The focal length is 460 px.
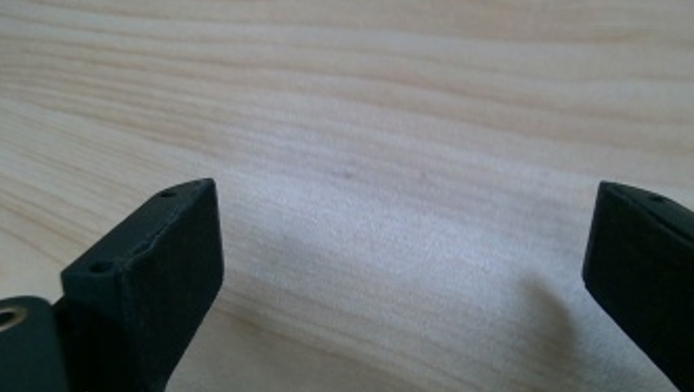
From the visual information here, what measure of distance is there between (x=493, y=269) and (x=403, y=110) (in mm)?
53

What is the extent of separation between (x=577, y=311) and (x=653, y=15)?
11.1cm

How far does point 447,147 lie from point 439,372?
5.9cm

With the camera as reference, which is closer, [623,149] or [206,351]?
[206,351]

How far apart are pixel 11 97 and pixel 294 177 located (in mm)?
93

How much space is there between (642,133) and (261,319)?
0.382 ft

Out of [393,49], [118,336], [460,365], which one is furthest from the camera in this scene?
[393,49]

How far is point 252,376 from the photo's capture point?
101 millimetres

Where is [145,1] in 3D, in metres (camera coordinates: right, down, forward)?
(-0.070, -0.068, 0.160)

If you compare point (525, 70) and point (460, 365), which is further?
point (525, 70)

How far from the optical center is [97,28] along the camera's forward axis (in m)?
0.154

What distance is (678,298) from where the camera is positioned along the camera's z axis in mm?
69

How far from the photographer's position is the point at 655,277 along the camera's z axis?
74mm

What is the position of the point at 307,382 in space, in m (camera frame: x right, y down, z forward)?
(-0.009, 0.041, 0.100)

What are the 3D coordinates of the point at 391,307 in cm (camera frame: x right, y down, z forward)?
(1.0, 2.6, 10.7)

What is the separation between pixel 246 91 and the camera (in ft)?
0.455

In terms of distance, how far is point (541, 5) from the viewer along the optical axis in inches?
6.01

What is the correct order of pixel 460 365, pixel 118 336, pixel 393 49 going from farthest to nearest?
pixel 393 49, pixel 460 365, pixel 118 336

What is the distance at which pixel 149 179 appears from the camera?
4.94 inches

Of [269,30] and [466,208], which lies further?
[269,30]

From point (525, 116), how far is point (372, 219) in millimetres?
56

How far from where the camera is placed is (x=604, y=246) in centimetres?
8.6

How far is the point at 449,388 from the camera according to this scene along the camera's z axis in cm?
9.8
